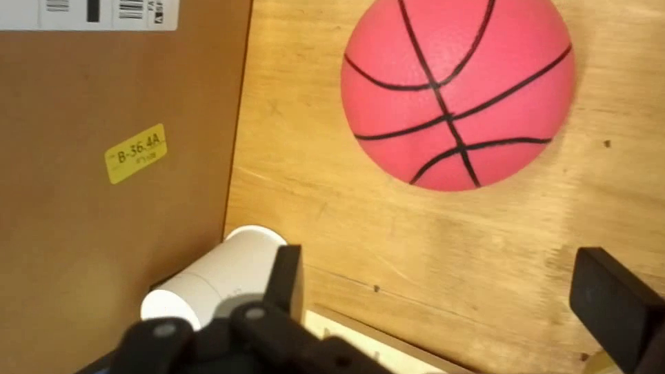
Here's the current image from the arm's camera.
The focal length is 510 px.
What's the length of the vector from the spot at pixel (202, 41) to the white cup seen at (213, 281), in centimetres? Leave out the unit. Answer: 17.0
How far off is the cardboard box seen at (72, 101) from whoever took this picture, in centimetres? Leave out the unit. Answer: 27.6
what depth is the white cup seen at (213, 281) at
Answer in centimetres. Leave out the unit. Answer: 37.1
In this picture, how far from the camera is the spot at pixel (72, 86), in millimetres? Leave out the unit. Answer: 273
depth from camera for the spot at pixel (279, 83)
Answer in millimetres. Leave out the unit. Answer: 394
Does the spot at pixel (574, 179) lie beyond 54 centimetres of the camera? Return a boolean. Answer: False
